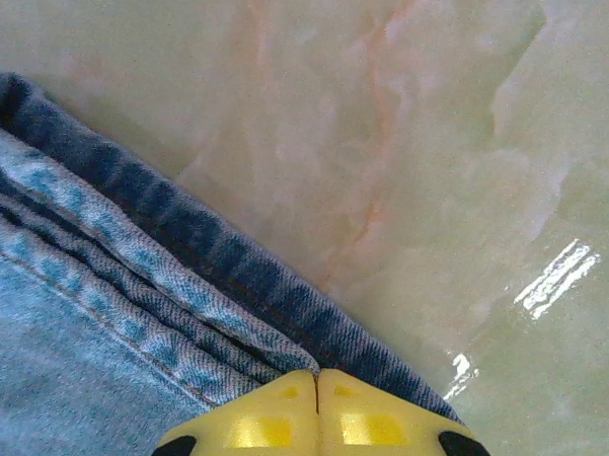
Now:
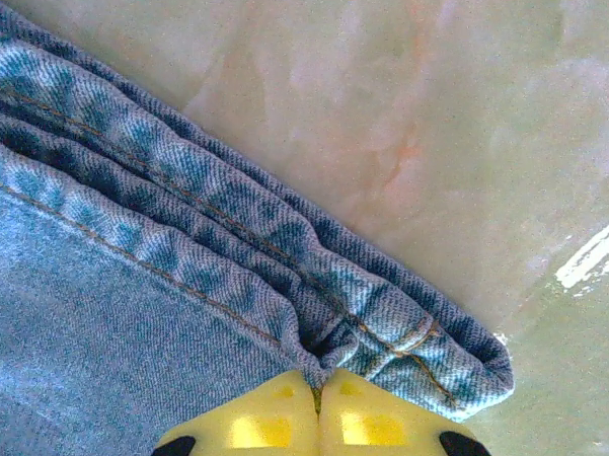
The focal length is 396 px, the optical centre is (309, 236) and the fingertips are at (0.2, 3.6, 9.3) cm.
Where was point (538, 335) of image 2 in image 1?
[484, 370]
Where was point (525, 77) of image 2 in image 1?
[467, 161]
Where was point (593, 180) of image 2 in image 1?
[522, 244]
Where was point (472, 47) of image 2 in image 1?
[425, 135]
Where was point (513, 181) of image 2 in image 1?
[459, 243]
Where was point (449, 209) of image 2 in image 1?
[407, 263]
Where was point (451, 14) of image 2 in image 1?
[408, 110]
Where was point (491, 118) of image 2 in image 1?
[441, 191]
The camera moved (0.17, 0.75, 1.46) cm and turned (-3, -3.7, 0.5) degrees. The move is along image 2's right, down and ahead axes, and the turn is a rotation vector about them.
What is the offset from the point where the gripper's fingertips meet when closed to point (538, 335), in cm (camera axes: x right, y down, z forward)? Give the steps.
In image 1: (484, 370)
Lens distortion: small
Corrected for the turn = (484, 370) rotated by (3, 3.7, -0.5) degrees = (513, 349)
Disparity in x = 513 − 538 = -25 px
Pixels from centre = 513 − 309 = 204 px
Depth = (focal length × move right − pixels from centre × move ahead) ÷ disparity = (396 × 0.17 − 204 × 1.46) ÷ (-25) = (67.32 − 297.84) ÷ (-25) = -230.52 ÷ (-25) = 9.2 cm
Right of the camera = (x − centre x) × depth ÷ focal length = (538 − 309) × 9.2 ÷ 396 = 5.3 cm
Down from the camera = (y − centre y) × depth ÷ focal length = (335 − 236) × 9.2 ÷ 396 = 2.3 cm
Offset = (right, down, depth) − fingertips = (5.3, 2.3, 9.2) − (0.2, 3.6, 9.3) = (5.1, -1.3, -0.1) cm
If I closed now, would that point be between the fingertips? no
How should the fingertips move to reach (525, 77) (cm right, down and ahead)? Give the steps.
In image 1: (467, 161)
Lens distortion: small
Corrected for the turn = (467, 161) rotated by (3, 3.7, -0.5) degrees = (499, 135)
Disparity in y = 135 − 77 = 58 px
Pixels from centre = 135 − 236 = -101 px
Depth = (focal length × move down − pixels from centre × move ahead) ÷ disparity = (396 × 0.75 − (-101) × 1.46) ÷ 58 = (297 − (-147.46)) ÷ 58 = 444.46 ÷ 58 = 7.7 cm
Right of the camera = (x − centre x) × depth ÷ focal length = (525 − 309) × 7.7 ÷ 396 = 4.2 cm
Down from the camera = (y − centre y) × depth ÷ focal length = (77 − 236) × 7.7 ÷ 396 = -3.1 cm
Offset = (right, down, depth) − fingertips = (4.2, -3.1, 7.7) − (0.2, 3.6, 9.3) = (4.0, -6.7, -1.6) cm
If I closed now, would that point be between the fingertips? no
